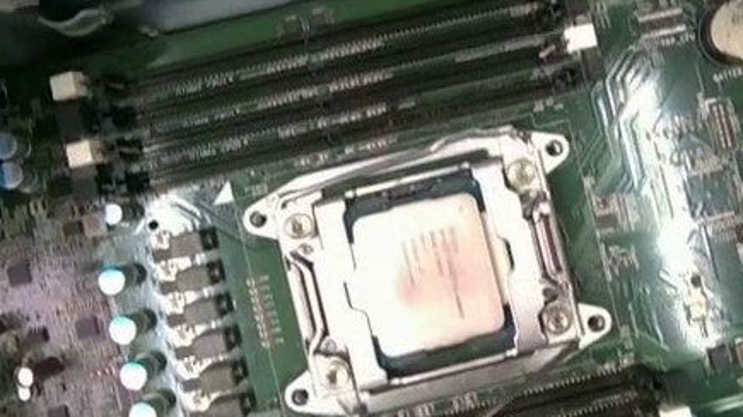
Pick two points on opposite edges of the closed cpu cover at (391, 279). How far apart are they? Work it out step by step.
True size ≈ 8.3 cm
Edges: (295, 305), (561, 236)
Size in pixels = √((561 - 295)² + (305 - 236)²) = 275 px
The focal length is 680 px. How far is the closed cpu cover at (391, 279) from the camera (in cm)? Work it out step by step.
Distance = focal length · true size / size in pixels = 680 · 8.3 / 275 = 20.5 cm
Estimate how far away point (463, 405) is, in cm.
20.8
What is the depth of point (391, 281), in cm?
20.2
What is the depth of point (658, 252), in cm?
21.4
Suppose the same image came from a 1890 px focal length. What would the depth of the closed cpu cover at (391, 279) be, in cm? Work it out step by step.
Distance = focal length · true size / size in pixels = 1890 · 8.3 / 275 = 57.0 cm
